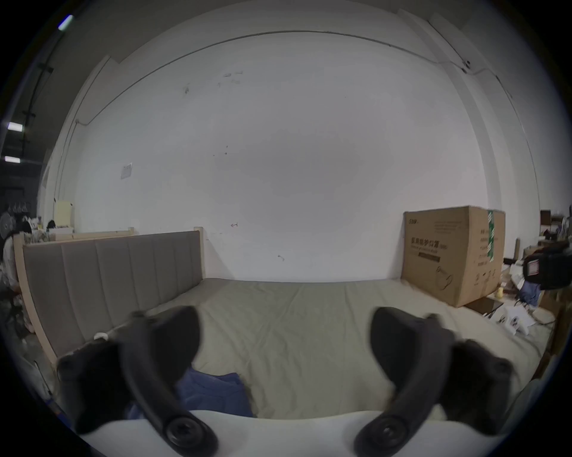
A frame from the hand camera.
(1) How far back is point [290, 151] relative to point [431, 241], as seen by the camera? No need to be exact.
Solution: around 0.36 metres
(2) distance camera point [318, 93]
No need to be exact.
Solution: around 1.09 metres
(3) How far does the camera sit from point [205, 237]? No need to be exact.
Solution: around 1.19 metres
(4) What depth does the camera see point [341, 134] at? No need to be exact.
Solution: around 1.09 metres
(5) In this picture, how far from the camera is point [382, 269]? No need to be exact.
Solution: around 1.11 metres
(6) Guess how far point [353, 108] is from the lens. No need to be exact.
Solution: around 1.07 metres
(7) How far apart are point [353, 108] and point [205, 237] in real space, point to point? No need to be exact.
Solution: around 1.56 metres
